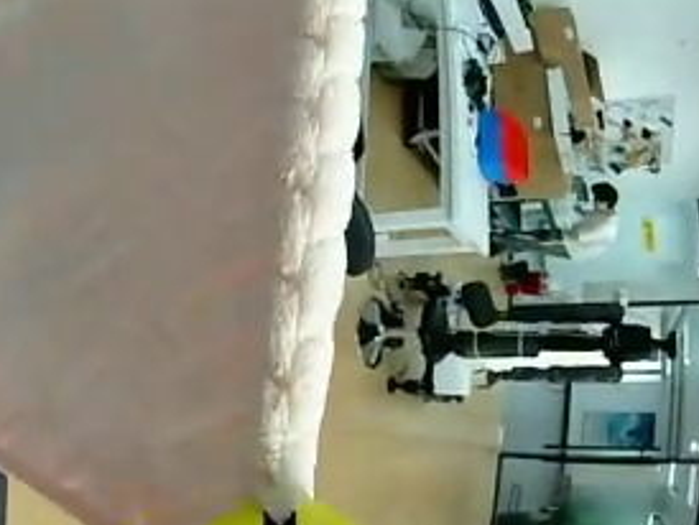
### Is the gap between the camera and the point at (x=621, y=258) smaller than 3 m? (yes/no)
No.

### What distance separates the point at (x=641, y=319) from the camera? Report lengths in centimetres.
419.2 cm.

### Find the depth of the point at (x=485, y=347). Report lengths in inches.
105.9 in.

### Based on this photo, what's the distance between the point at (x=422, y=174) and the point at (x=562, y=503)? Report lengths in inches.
121.1 in.

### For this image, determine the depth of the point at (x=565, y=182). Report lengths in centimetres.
286.9 cm.

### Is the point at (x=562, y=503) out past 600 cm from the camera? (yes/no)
No.

